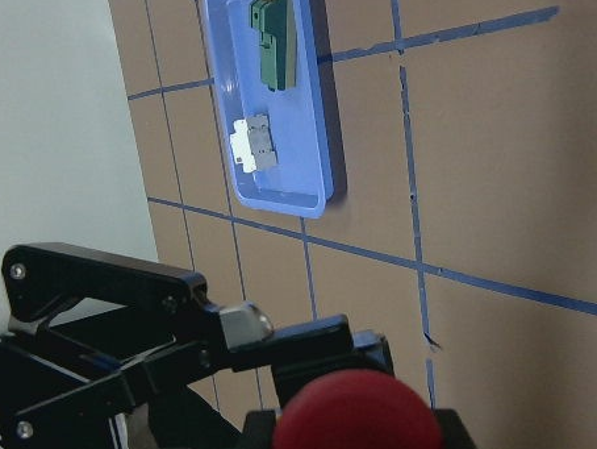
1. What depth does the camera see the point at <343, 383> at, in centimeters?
The camera is 13.9 centimeters from the point at <343, 383>.
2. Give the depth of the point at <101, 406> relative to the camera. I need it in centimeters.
About 18.6 centimeters.
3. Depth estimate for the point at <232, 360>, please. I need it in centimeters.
18.9 centimeters, roughly.
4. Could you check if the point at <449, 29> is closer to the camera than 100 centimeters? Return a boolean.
true
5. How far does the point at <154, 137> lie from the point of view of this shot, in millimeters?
The point at <154, 137> sits about 1329 millimeters away.
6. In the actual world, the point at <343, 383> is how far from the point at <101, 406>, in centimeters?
Estimated: 8.6 centimeters.
